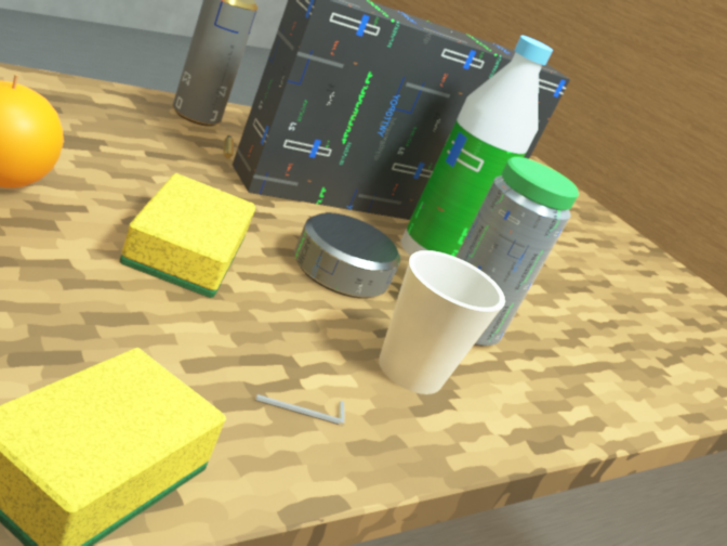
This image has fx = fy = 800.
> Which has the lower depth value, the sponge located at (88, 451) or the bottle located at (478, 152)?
The sponge
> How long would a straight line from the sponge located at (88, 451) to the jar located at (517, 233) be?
About 36.1 cm
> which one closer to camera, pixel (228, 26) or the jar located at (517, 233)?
The jar located at (517, 233)
